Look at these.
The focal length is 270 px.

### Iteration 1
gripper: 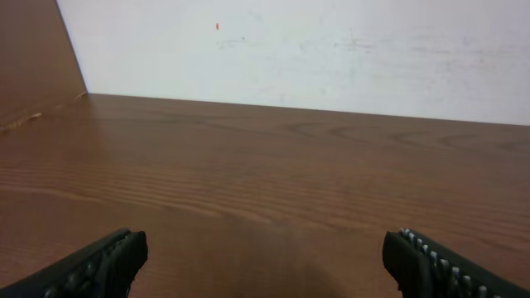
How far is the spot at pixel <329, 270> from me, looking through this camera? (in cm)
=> The range from the camera to the spot at pixel <329, 270> is 27.1 centimeters.
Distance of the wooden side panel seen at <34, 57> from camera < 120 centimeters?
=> Yes.

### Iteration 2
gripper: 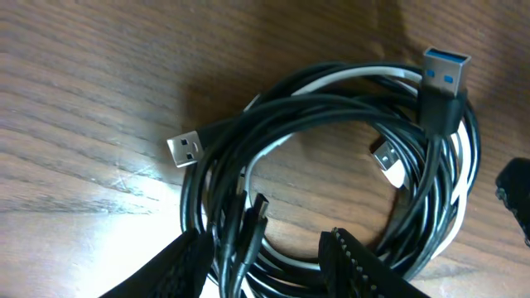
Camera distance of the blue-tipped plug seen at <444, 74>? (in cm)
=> Looking through the camera, the blue-tipped plug seen at <444, 74> is about 8.3 centimeters away.
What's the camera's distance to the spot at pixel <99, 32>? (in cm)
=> The camera sees the spot at pixel <99, 32> at a depth of 10.4 centimeters.
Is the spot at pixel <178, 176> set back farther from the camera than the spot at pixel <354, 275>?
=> Yes.
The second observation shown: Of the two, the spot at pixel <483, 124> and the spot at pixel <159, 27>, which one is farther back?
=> Of the two, the spot at pixel <483, 124> and the spot at pixel <159, 27>, the farther is the spot at pixel <483, 124>.
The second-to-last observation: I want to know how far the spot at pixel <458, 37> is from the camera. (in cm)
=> Measured from the camera, the spot at pixel <458, 37> is 50.1 centimeters away.

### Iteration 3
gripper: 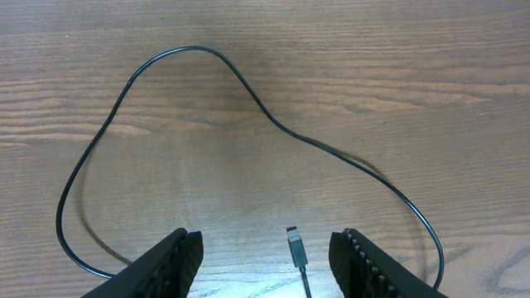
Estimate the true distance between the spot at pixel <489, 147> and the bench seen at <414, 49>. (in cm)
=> A string stretched from the spot at pixel <489, 147> to the bench seen at <414, 49> would measure 16.4 centimeters.
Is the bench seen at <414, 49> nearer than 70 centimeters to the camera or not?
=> Yes.
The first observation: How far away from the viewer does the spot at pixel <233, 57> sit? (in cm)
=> The camera depth at the spot at pixel <233, 57> is 57.6 centimeters.
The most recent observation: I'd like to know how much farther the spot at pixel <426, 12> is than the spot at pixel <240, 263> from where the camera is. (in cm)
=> Seen from the camera, the spot at pixel <426, 12> lies further off than the spot at pixel <240, 263> by about 8.5 centimeters.
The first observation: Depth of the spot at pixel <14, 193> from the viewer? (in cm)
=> Along the camera's viewing axis, the spot at pixel <14, 193> is 35.6 centimeters out.
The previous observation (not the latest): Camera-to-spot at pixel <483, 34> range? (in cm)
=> The distance between the camera and the spot at pixel <483, 34> comes out to 13.7 centimeters.
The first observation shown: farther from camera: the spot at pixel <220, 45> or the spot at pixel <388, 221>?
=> As for the spot at pixel <220, 45> and the spot at pixel <388, 221>, the farther away is the spot at pixel <220, 45>.
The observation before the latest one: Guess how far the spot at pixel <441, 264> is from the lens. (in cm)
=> The spot at pixel <441, 264> sits 17.1 centimeters from the camera.
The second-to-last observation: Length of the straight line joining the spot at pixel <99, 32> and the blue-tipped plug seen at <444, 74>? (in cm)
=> Straight-line distance, the spot at pixel <99, 32> to the blue-tipped plug seen at <444, 74>: 12.5 centimeters.
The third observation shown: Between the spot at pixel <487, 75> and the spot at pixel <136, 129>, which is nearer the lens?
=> Depth-wise, of the spot at pixel <136, 129> and the spot at pixel <487, 75>, the nearer is the spot at pixel <136, 129>.
